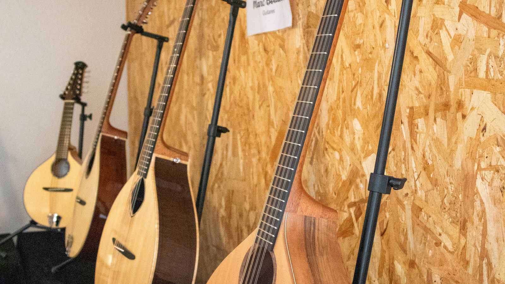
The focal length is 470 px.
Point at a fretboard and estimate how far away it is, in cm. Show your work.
Position in the image: (113, 85)
Opposite edges: (93, 151), (130, 30)
Span in the image = √((130 − 93)² + (151 − 30)²) = 127 px
Actual span ≈ 43.0 cm
Depth = focal length × actual span / span in the image = 470 × 43.0 / 127 = 159.1 cm
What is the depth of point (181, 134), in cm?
171.0
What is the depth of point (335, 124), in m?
1.159
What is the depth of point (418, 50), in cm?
100.7
